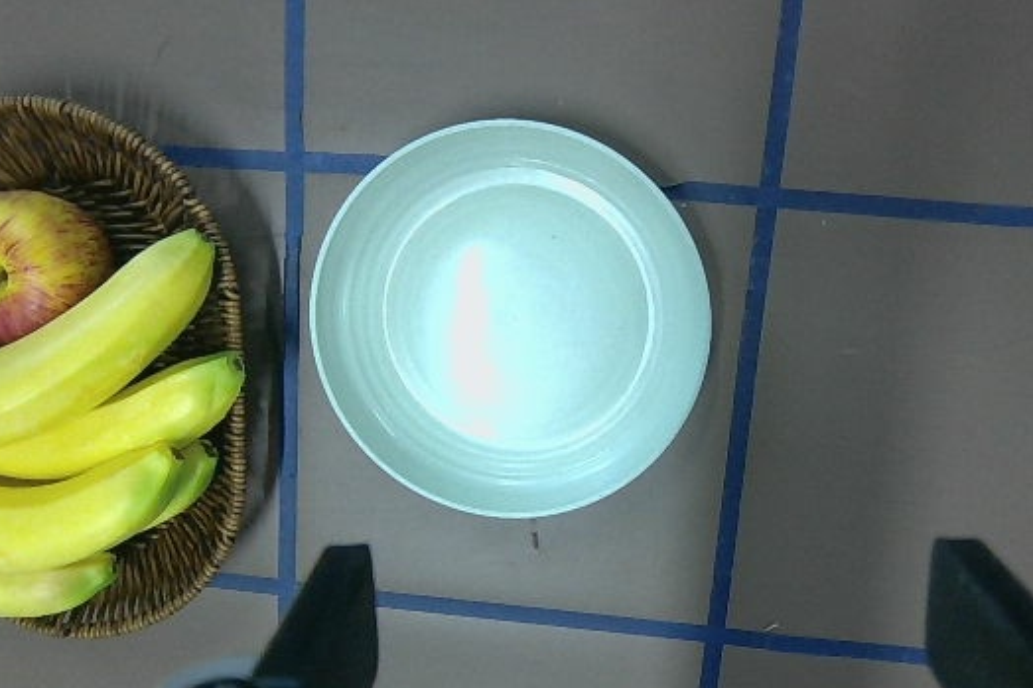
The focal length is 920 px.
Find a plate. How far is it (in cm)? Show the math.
Position in the image: (513, 316)
Opposite edges: (367, 176), (652, 460)
Apparent size = √((652 - 367)² + (460 - 176)²) = 402 px
True size ≈ 19.6 cm
Distance from the camera = focal length · true size / apparent size = 920 · 19.6 / 402 = 44.9 cm
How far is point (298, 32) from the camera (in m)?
0.45
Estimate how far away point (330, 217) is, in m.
0.47
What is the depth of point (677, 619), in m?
0.50
